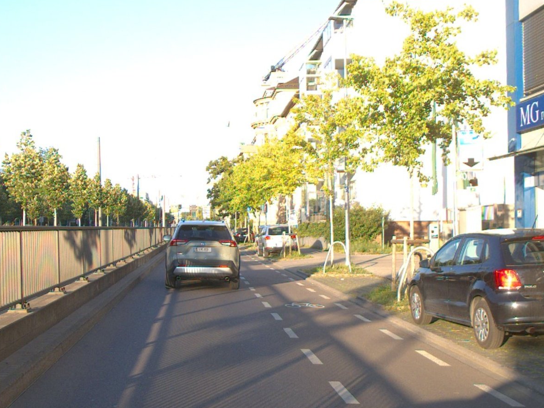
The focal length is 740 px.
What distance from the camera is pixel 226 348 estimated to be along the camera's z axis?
30.9 ft

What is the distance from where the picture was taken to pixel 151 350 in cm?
899

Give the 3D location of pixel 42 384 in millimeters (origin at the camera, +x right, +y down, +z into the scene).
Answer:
(-2200, 1647, 6945)

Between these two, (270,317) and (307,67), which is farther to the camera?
(307,67)

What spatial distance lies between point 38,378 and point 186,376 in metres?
1.48

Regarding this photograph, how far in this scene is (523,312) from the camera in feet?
29.0

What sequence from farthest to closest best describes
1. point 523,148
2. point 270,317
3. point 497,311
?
point 523,148 → point 270,317 → point 497,311

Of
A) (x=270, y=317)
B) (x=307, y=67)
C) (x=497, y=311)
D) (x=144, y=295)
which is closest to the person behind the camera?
(x=497, y=311)

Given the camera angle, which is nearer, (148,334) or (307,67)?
(148,334)

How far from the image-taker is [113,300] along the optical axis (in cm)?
1370

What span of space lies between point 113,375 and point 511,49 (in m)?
16.7

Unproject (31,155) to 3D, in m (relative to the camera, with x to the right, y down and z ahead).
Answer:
(-12.88, -2.46, 39.04)

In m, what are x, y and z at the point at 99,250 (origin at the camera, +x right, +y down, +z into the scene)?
(-3.79, 0.97, 16.11)

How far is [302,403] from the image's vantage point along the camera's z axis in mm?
6521

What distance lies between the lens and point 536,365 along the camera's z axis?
27.8 ft

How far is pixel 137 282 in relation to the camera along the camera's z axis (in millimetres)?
19082

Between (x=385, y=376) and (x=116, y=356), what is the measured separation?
3095 millimetres

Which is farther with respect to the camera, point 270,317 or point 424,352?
point 270,317

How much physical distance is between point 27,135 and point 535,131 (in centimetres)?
2767

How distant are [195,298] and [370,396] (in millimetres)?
9267

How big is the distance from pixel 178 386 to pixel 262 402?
917 mm

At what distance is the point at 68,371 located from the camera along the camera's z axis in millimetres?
7557

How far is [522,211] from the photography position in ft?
68.1
